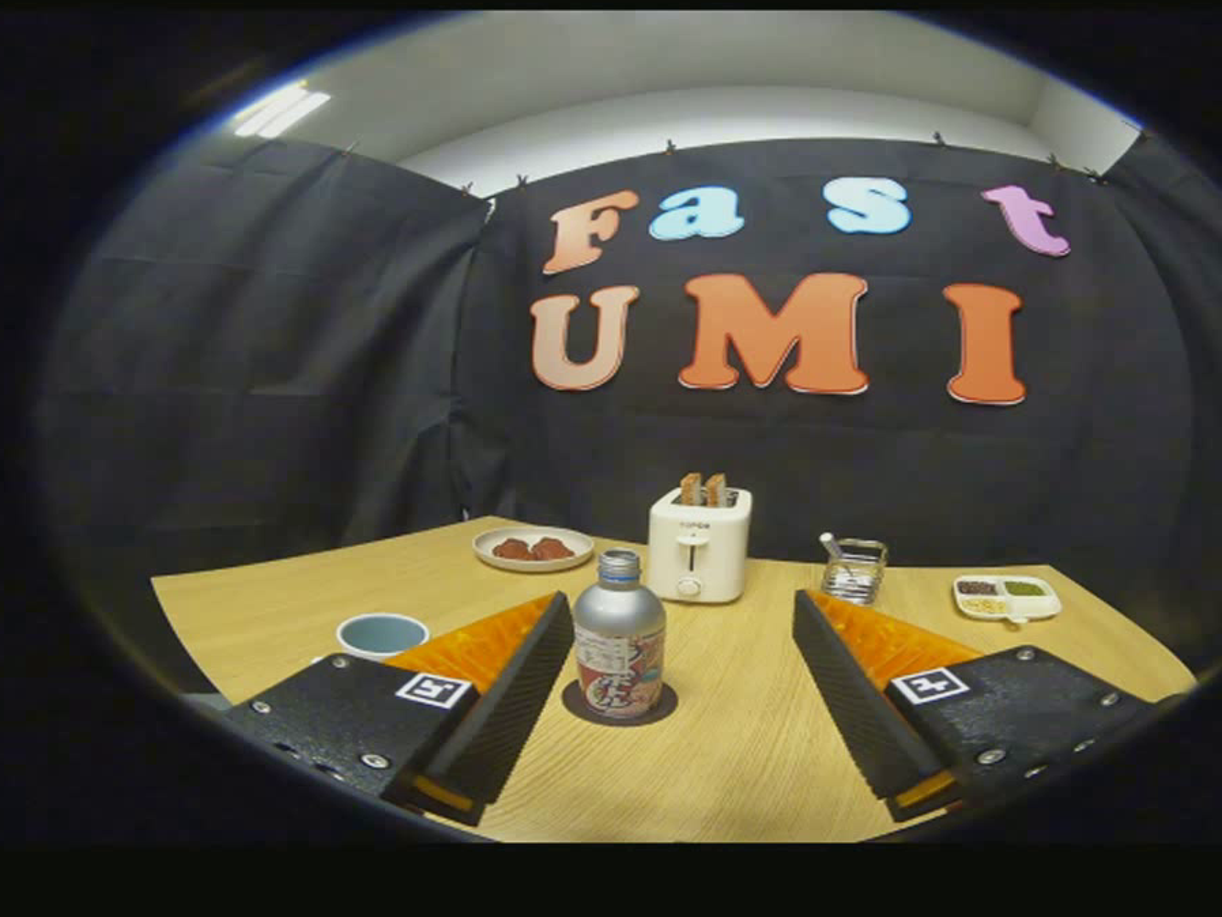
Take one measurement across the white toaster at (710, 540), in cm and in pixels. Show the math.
Physical span ~ 13.0 cm
Endpoints: (648, 535), (747, 544)
Span in the image = sqrt((747 - 648)**2 + (544 - 535)**2) = 99 px
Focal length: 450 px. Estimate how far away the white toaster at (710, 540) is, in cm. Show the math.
Distance from the camera = focal length * physical span / span in the image = 450 * 13.0 / 99 = 59.1 cm
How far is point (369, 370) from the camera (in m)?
0.866
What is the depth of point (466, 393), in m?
1.094
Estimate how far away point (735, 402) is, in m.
0.882
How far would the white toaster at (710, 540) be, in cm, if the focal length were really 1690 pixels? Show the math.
Distance from the camera = focal length * physical span / span in the image = 1690 * 13.0 / 99 = 221.9 cm
